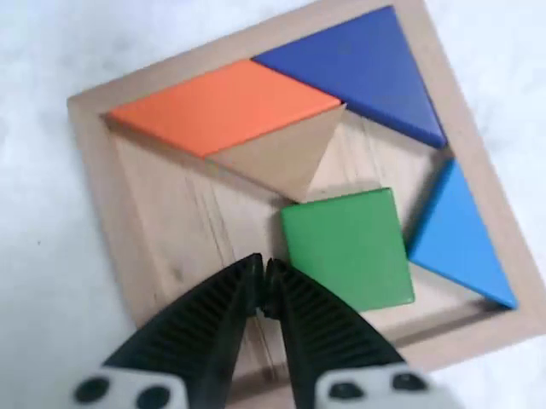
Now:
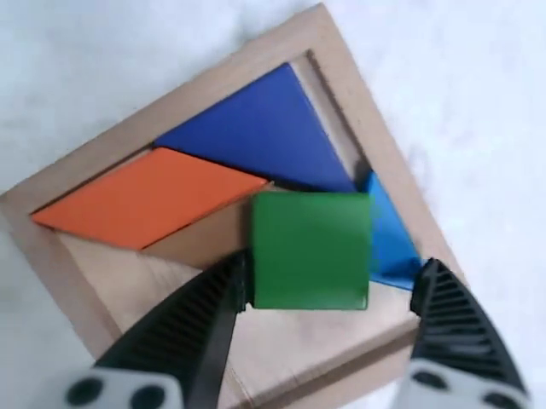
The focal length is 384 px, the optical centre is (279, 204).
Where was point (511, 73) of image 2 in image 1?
out of view
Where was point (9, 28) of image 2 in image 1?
out of view
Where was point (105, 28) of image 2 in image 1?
out of view
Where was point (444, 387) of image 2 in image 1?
on the gripper
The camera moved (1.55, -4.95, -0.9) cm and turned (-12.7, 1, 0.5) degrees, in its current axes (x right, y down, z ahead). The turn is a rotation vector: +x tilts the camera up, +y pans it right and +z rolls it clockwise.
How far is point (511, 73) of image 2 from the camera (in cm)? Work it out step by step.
In image 1: out of view, so can't triangulate
Depth by eye ≈ 13.2 cm
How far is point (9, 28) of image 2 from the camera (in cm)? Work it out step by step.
In image 1: out of view, so can't triangulate
Depth by eye ≈ 12.1 cm
